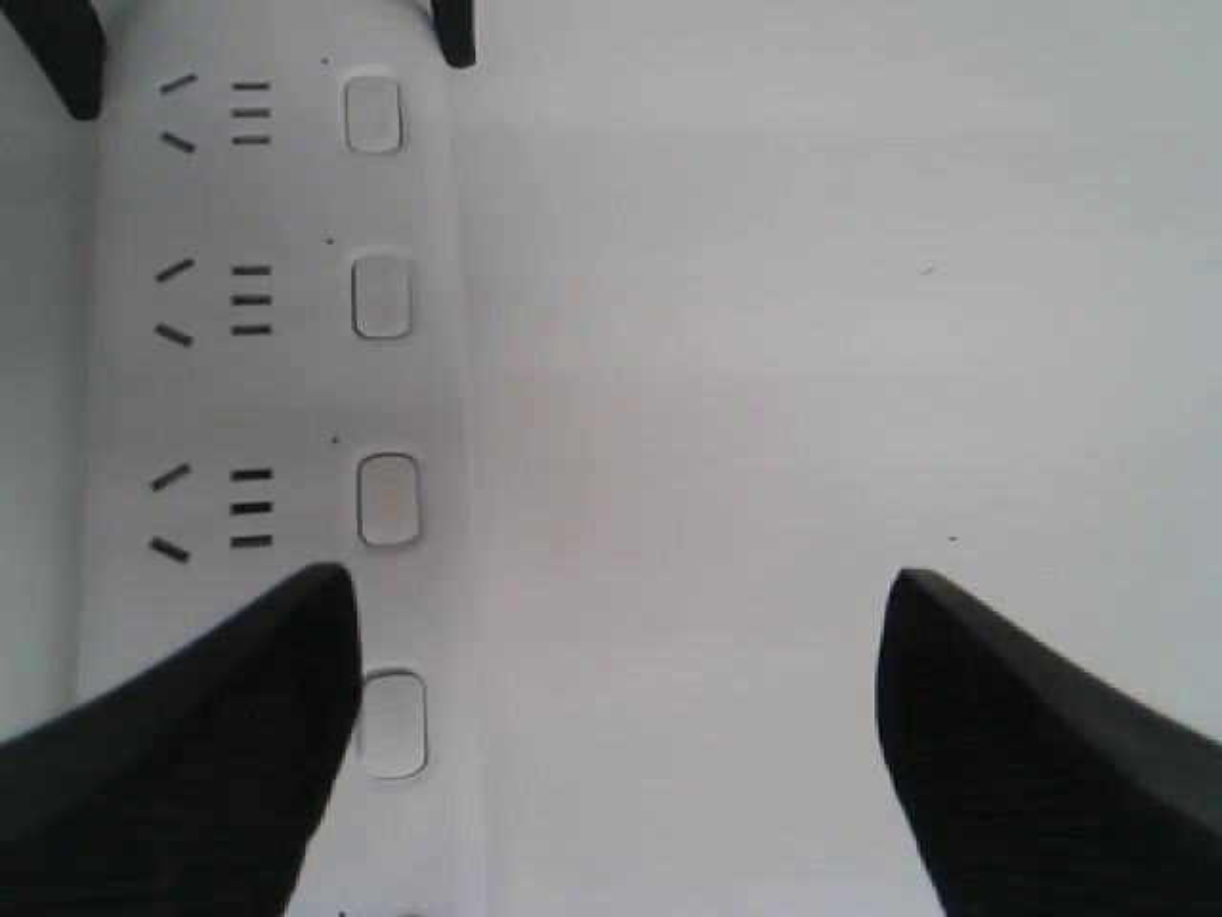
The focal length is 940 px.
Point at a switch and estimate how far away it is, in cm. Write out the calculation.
Position in the image: (388, 478)
Endpoints: (388, 453), (388, 545)
Apparent size = 545 − 453 = 92 px
Real size ≈ 1.8 cm
Distance from the camera = focal length × real size / apparent size = 940 × 1.8 / 92 = 18.4 cm
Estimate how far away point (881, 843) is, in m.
0.21
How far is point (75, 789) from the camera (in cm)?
6.5
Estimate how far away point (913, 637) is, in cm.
10.9
